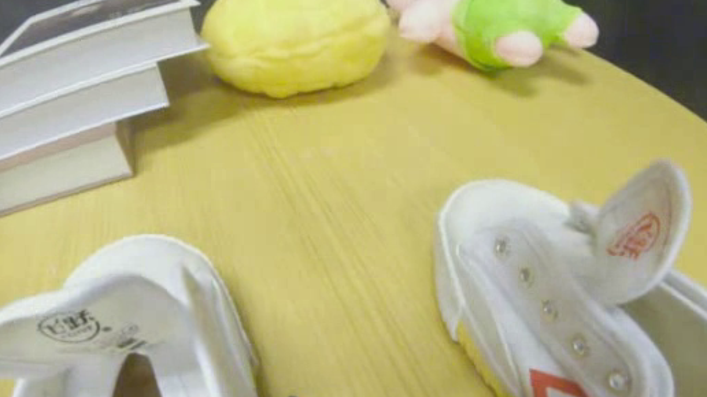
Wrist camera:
Is the gap between the camera and the point at (x=428, y=134) smaller than 20 inches? yes
Is the gap between the camera and the point at (x=419, y=137) smaller than 24 inches? yes
Is the gap between the camera and the point at (x=493, y=379) smaller than 10 inches? yes
Is the gap between the camera and the point at (x=114, y=208) smaller than 24 inches? yes
Is the gap between the camera and the point at (x=580, y=184) smaller than 20 inches? yes
Is the gap between the camera and the point at (x=292, y=311) smaller than 16 inches? yes
Need depth of the point at (x=267, y=200) from the camera. I need it in inches. 10.7 inches from the camera.
